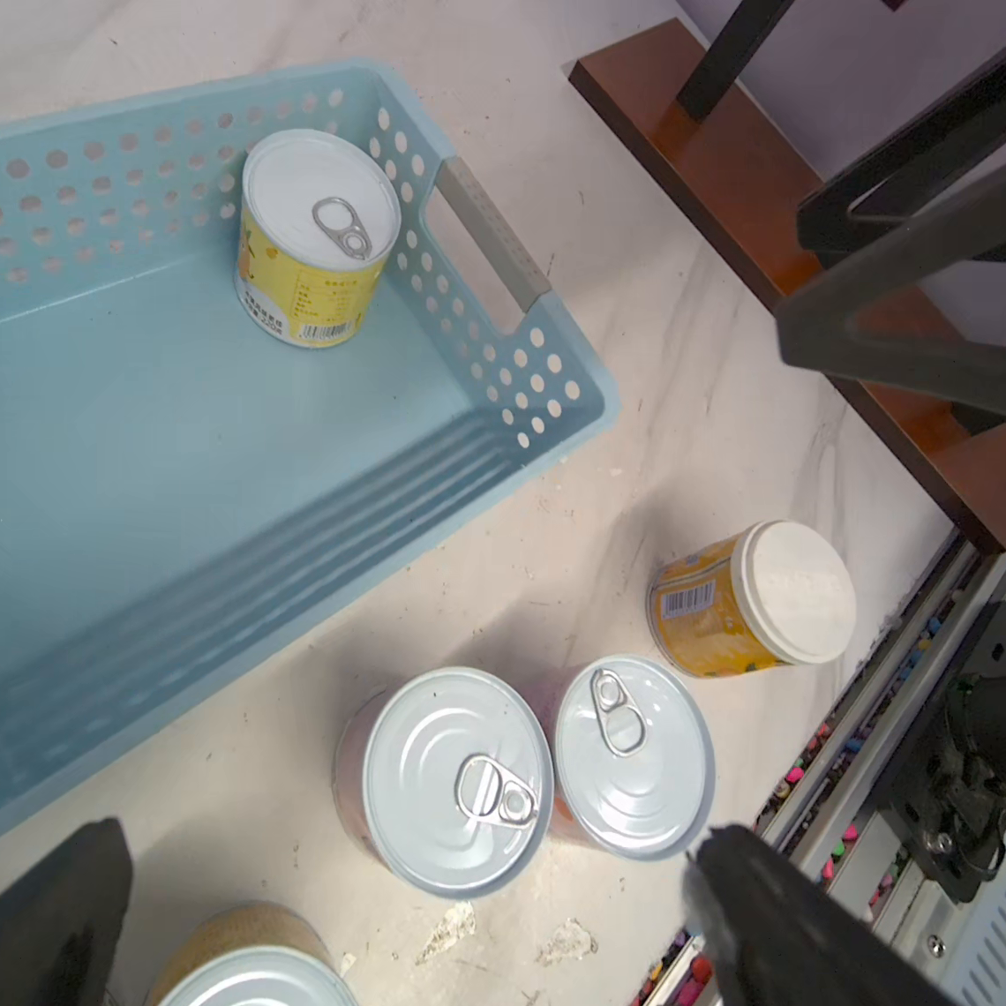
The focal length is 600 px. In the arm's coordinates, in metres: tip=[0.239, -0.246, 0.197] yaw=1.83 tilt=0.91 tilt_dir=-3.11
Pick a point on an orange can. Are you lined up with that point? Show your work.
Orange can: at (755, 604)
Where the gripper would land if lowered straight down: (302, 820)
Error right in the image ≈ 0.192 m
Error up in the image ≈ 0.085 m
Image right, in the arm's axes = (cos(yaw), sin(yaw)) = (cos(1.83), sin(1.83)) = (-0.256, 0.967)
Image up, in the arm's axes = (-sin(yaw), cos(yaw)) = (-0.967, -0.256)
Move = error right × image right + error up × image up = 0.192 × (-0.256, 0.967) + 0.085 × (-0.967, -0.256) = (-0.131, 0.164) m
Target = tip + move = (0.239, -0.246) + (-0.131, 0.164) = (0.108, -0.082) m
Length of the move = √((-0.131)² + 0.164²) = 0.210 m
Lined up (within 0.02 m)? 0.210 ≥ 0.02, so no
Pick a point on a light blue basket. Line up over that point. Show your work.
Light blue basket: at (32, 494)
Where the gripper would land if lowered straight down: (302, 820)
Error right in the image ≈ -0.129 m
Error up in the image ≈ 0.122 m
Image right, in the arm's axes = (cos(yaw), sin(yaw)) = (cos(1.83), sin(1.83)) = (-0.256, 0.967)
Image up, in the arm's axes = (-sin(yaw), cos(yaw)) = (-0.967, -0.256)
Move = error right × image right + error up × image up = -0.129 × (-0.256, 0.967) + 0.122 × (-0.967, -0.256) = (-0.085, -0.156) m
Target = tip + move = (0.239, -0.246) + (-0.085, -0.156) = (0.154, -0.402) m
Length of the move = √((-0.085)² + (-0.156)²) = 0.178 m
Lined up before moving (within 0.02 m)? 0.178 ≥ 0.02, so no
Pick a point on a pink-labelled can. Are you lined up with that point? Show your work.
Pink-labelled can: at (620, 718)
Where the gripper would land if lowered straight down: (302, 820)
Error right in the image ≈ 0.123 m
Error up in the image ≈ 0.037 m
Image right, in the arm's axes = (cos(yaw), sin(yaw)) = (cos(1.83), sin(1.83)) = (-0.256, 0.967)
Image up, in the arm's axes = (-sin(yaw), cos(yaw)) = (-0.967, -0.256)
Move = error right × image right + error up × image up = 0.123 × (-0.256, 0.967) + 0.037 × (-0.967, -0.256) = (-0.067, 0.109) m
Target = tip + move = (0.239, -0.246) + (-0.067, 0.109) = (0.172, -0.137) m
Length of the move = √((-0.067)² + 0.109²) = 0.128 m
Lined up (within 0.02 m)? 0.128 ≥ 0.02, so no
